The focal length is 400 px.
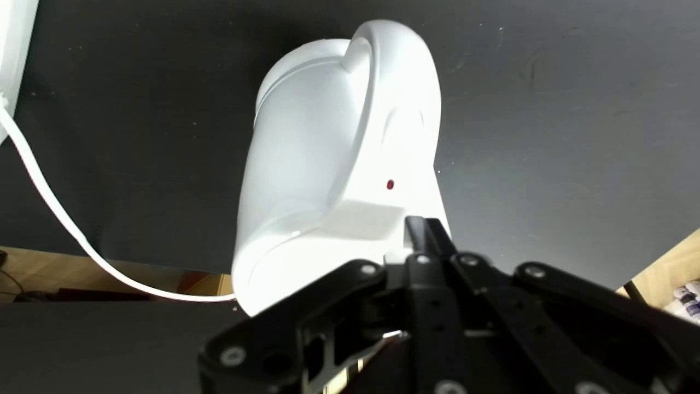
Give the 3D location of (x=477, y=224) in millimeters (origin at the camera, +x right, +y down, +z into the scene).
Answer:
(142, 29, 454)

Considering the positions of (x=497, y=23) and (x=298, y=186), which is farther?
(x=497, y=23)

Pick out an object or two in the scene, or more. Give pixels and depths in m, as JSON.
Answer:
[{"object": "kettle", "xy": [305, 142], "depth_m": 0.213}]

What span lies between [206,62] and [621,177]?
1.356 feet

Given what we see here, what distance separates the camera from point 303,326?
0.095 m

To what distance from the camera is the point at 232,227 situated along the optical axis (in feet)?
1.424

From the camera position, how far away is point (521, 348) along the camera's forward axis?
0.083m

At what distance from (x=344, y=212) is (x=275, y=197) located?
4.3 centimetres

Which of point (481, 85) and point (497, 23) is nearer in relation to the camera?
point (497, 23)

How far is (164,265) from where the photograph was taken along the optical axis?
47.3 cm

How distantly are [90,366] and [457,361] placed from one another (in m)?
0.834

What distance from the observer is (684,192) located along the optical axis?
17.17 inches

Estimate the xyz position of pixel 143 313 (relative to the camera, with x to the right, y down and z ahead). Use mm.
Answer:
(-409, 226, 788)

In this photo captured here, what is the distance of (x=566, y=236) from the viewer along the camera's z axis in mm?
477

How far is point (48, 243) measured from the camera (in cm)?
43.5

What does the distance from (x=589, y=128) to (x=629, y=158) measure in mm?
67

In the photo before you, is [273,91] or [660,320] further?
[273,91]

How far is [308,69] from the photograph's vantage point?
0.882 feet
